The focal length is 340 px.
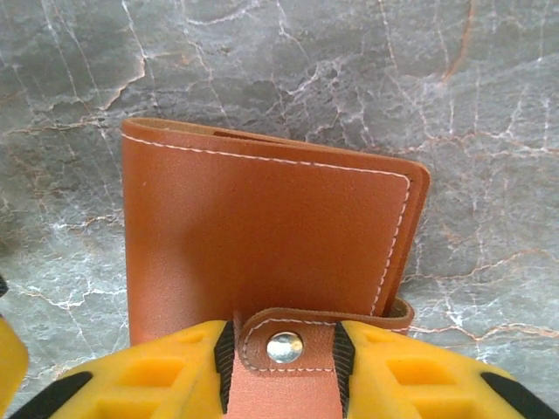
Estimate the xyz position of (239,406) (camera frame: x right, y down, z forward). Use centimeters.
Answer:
(-1.3, 6.1, 10.4)

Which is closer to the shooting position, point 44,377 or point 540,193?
point 540,193

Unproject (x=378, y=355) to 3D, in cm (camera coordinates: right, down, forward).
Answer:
(2.0, 3.1, 7.0)

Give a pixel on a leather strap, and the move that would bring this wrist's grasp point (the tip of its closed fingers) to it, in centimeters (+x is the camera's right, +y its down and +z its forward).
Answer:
[286,371], offset (0.0, 0.9, -0.3)

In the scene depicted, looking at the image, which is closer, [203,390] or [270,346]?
[203,390]

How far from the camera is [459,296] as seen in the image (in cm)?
10.3

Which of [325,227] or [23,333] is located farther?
[23,333]

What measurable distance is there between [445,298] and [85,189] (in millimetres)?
115

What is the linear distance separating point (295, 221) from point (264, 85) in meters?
0.036

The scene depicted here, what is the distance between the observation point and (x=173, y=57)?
87mm

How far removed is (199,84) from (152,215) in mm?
36

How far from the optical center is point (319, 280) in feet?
0.282

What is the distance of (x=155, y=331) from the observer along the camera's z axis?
0.095m

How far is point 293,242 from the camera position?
0.270 ft

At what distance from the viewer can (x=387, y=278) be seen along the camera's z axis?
0.086 meters

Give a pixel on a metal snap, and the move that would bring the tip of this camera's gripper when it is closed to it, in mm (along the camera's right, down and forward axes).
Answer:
(286, 348), offset (0, 1, -6)

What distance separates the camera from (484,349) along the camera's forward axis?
0.356 feet

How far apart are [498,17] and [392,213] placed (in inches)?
1.97

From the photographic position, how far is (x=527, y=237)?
9.4cm
